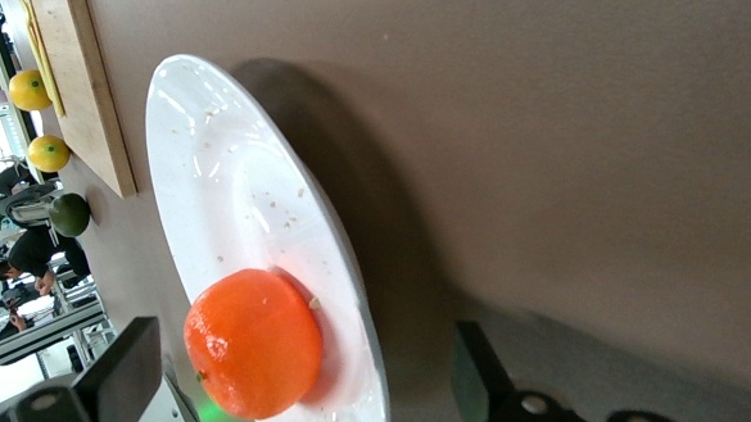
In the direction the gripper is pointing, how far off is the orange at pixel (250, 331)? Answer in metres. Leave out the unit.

0.061

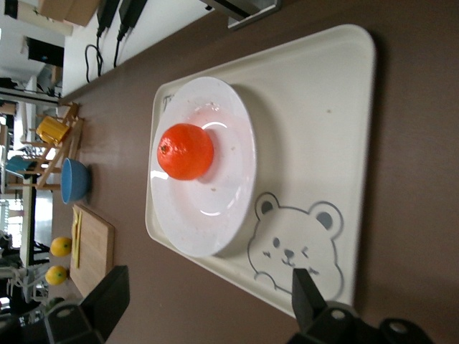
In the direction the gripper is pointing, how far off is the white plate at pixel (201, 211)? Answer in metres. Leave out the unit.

0.214

